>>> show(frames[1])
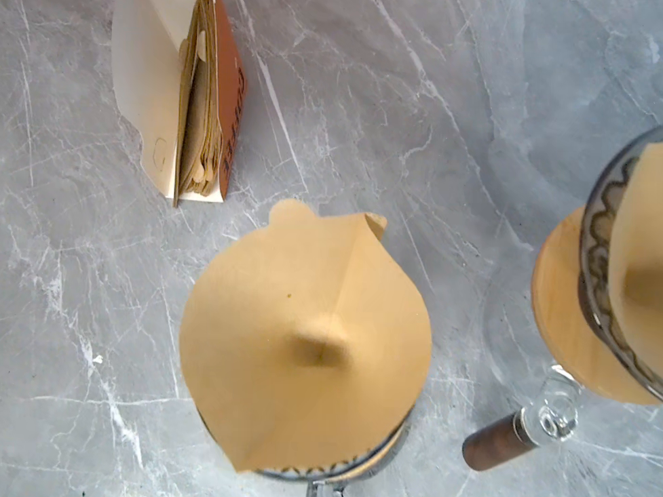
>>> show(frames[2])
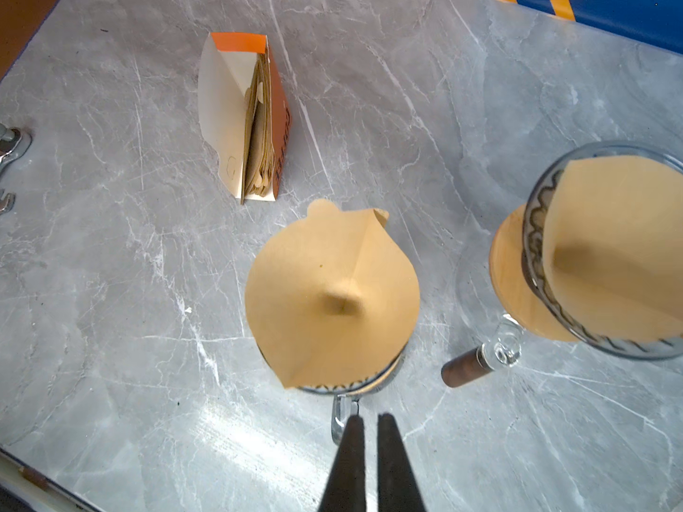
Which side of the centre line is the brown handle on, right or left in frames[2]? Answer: right
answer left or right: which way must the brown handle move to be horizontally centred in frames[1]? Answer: left
